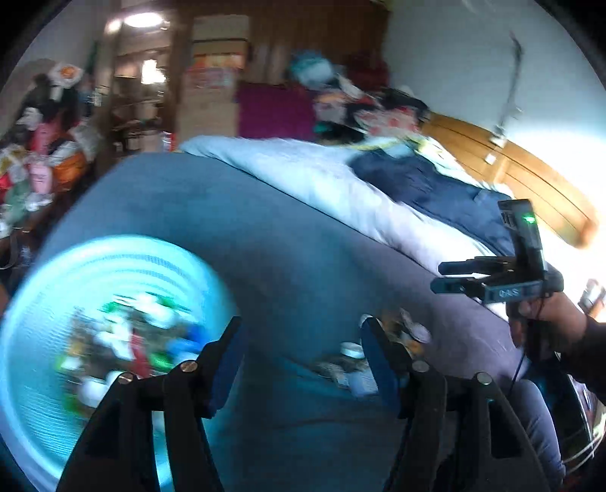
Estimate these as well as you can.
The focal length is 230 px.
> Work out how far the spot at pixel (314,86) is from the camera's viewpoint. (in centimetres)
149.7 cm.
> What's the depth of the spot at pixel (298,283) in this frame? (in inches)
17.8 in.
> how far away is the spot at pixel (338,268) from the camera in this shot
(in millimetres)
512 mm.
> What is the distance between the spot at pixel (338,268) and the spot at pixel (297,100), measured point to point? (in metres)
1.578 m.
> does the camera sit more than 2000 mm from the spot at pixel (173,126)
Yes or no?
No.
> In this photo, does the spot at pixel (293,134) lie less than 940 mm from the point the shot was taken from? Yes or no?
No.
